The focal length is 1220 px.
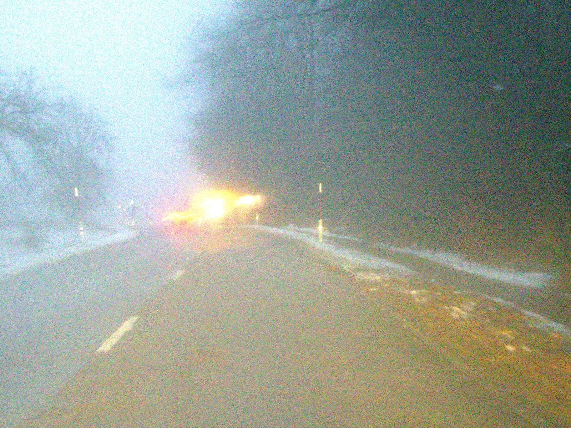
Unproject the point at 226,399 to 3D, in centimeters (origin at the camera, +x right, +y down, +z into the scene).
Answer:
(-47, 148, 979)

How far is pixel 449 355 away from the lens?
12963 mm

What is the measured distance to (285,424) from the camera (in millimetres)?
8671

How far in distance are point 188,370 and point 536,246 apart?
71.0 feet

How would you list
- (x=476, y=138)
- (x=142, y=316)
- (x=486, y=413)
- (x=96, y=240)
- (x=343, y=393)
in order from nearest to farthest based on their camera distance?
(x=486, y=413), (x=343, y=393), (x=142, y=316), (x=476, y=138), (x=96, y=240)

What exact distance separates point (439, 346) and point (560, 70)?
42.1ft

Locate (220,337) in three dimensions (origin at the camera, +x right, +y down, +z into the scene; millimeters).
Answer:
(-754, 1419, 14173)

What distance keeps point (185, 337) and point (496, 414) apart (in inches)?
219

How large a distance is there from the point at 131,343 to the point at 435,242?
106ft

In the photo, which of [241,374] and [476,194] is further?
[476,194]

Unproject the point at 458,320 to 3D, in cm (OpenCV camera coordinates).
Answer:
(225, 138, 1602)

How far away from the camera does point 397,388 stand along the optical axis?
10.5m

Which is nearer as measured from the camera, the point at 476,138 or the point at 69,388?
the point at 69,388

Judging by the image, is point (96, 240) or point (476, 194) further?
point (96, 240)

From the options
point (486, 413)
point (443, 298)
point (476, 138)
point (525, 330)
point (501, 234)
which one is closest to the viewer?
point (486, 413)

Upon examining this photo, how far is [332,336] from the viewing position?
14.3m

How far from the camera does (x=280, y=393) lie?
33.5 feet

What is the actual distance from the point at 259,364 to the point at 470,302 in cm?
648

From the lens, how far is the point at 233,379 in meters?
10.9

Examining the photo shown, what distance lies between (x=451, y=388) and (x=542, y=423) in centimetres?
177

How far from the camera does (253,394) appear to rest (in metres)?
10.0

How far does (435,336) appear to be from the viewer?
14.5 m

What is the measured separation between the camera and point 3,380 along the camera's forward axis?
10.7 metres
